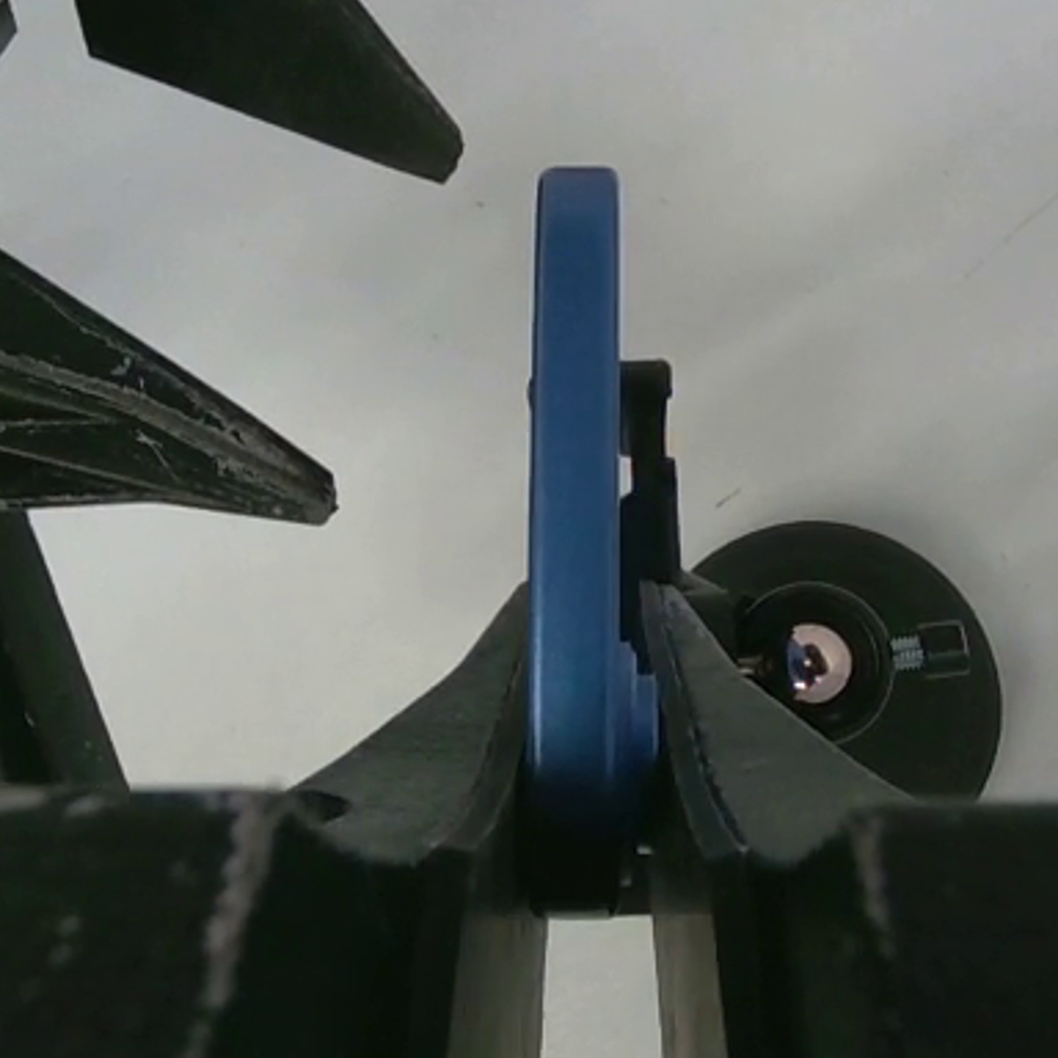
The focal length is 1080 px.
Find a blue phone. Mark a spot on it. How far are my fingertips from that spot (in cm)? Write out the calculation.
Where the fingertips would meet: at (598, 606), depth ≈ 14.9 cm
Blue phone: at (582, 533), depth ≈ 10.1 cm
Ahead = object depth − fingertip depth = 10.1 − 14.9 = -4.8 cm
Right of the fingertips ≈ -0.1 cm
Down from the fingertips ≈ -1.2 cm
Total distance = √(ahead² + right² + down²) = √((-4.8)² + (-0.1)² + (-1.2)²) = 4.9 cm
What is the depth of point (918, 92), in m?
0.396
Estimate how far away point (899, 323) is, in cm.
37.4
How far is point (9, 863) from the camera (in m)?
0.034
